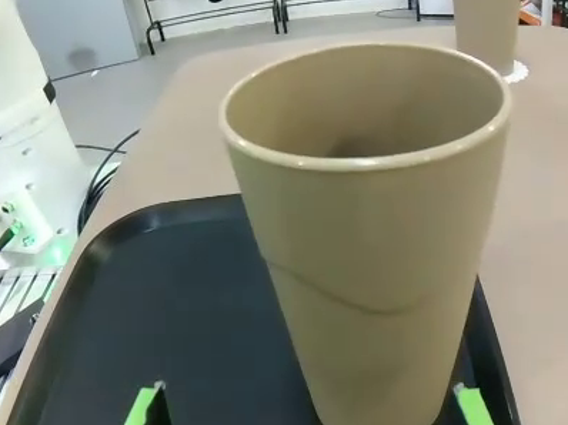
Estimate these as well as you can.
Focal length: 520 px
Q: Compute the norm of the vector from the surface at (27,141) to the surface at (82,136).
A: 95.1 inches
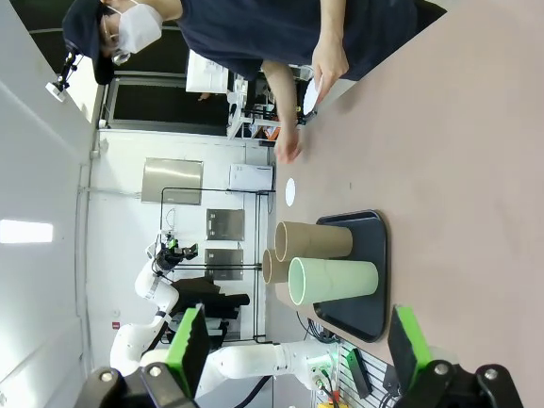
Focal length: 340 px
Q: Compute the norm of the vector from the surface at (483,387) to the large beige-tan matte table located at (486,171).
A: 15.4 inches
